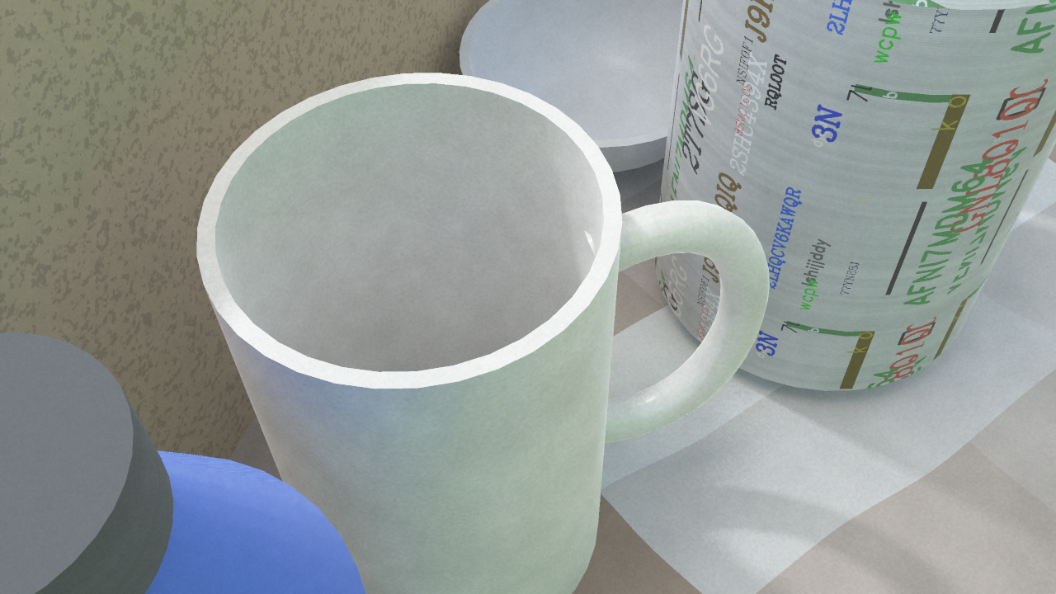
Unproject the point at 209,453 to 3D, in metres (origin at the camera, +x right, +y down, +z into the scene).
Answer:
(-0.079, 0.039, 0.267)

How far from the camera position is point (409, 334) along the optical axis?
0.853ft

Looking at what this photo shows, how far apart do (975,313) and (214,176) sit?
20.7 centimetres

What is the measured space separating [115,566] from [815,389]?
224mm

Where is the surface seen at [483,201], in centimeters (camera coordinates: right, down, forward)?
(-0.9, -2.0, 22.3)

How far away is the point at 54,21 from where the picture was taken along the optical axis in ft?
0.57

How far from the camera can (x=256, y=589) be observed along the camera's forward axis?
0.12 m

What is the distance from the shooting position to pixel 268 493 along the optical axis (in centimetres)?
13.6

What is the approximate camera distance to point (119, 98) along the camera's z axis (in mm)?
196

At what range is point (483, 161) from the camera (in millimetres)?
214

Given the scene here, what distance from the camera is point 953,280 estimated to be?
0.824 ft

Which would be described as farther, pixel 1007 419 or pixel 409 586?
pixel 1007 419

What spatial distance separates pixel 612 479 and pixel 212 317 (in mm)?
105

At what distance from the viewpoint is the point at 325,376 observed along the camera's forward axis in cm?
16.0

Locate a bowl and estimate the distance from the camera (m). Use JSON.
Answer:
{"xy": [586, 65], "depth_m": 0.363}

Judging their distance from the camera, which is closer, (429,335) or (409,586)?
(409,586)

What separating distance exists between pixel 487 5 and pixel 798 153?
15.3cm

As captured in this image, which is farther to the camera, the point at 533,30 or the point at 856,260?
the point at 533,30
